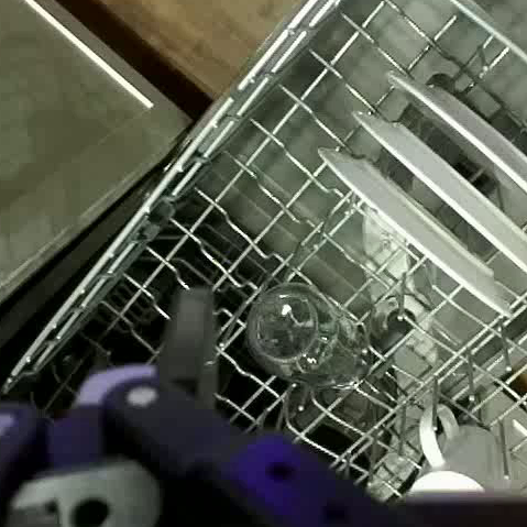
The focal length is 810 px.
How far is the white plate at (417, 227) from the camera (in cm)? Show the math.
Real size ≈ 17.4 cm
Opposite edges: (333, 150), (508, 309)
Apparent size = √((508 − 333)² + (309 − 150)²) = 236 px
Distance = focal length × real size / apparent size = 810 × 17.4 / 236 = 59.7 cm
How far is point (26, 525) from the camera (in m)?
0.104
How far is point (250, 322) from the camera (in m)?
0.652
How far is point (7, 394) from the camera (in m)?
0.682
